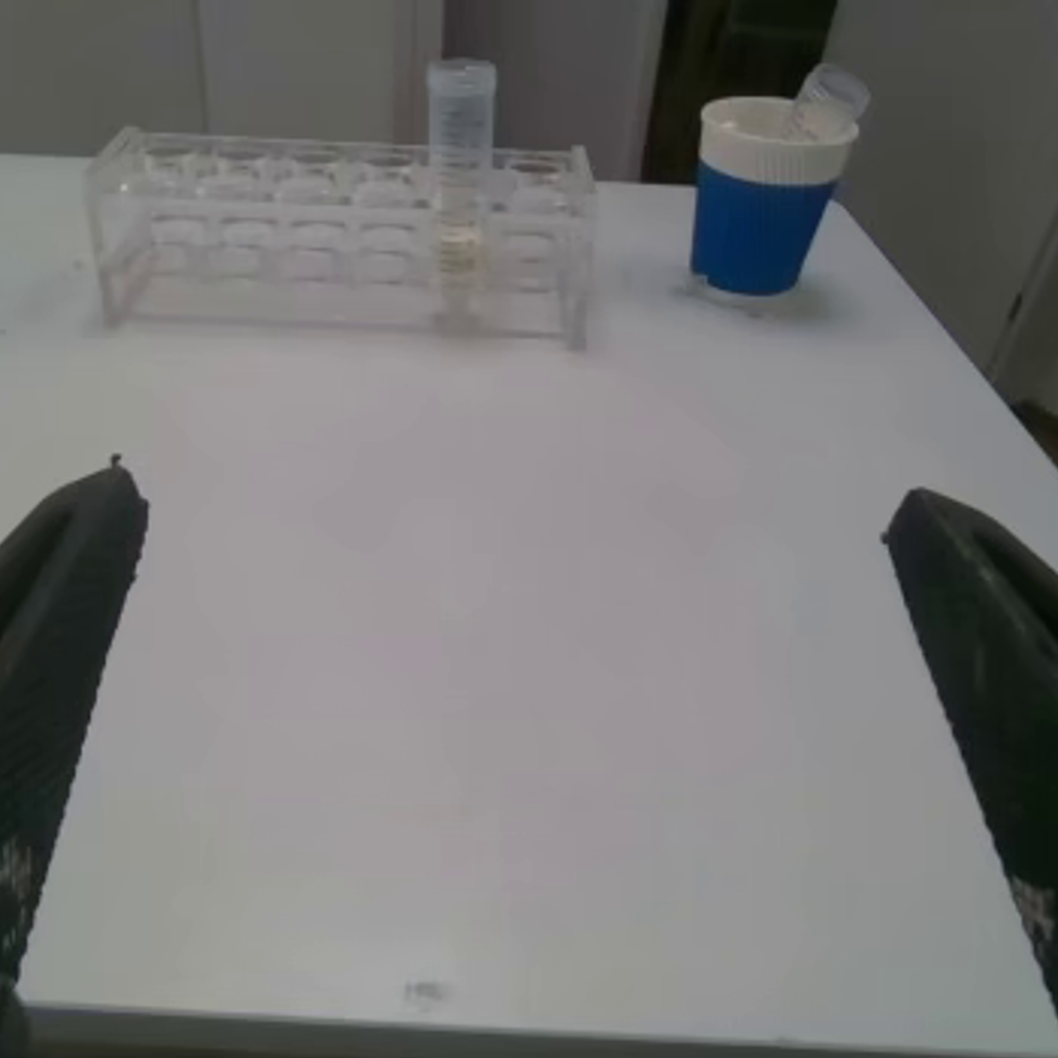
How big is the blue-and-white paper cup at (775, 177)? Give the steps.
True span ≈ 10.1 cm
Endpoints: (767, 294), (781, 101)
Apparent span = √((781 − 767)² + (294 − 101)²) = 194 px
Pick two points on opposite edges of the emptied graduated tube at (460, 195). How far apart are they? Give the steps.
True span ≈ 11.9 cm
Endpoints: (460, 61), (460, 324)
Apparent span = 324 − 61 = 263 px
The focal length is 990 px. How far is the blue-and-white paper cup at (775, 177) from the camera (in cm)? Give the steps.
Distance from the camera = focal length × true span / apparent span = 990 × 10.1 / 194 = 51.5 cm
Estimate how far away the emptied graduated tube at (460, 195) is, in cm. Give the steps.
Distance from the camera = focal length × true span / apparent span = 990 × 11.9 / 263 = 44.8 cm
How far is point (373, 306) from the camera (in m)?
0.506
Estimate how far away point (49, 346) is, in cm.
46.8
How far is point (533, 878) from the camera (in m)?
0.258
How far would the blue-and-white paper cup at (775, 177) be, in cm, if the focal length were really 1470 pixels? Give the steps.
Distance from the camera = focal length × true span / apparent span = 1470 × 10.1 / 194 = 76.5 cm
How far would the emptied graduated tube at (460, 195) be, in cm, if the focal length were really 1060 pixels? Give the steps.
Distance from the camera = focal length × true span / apparent span = 1060 × 11.9 / 263 = 48.0 cm
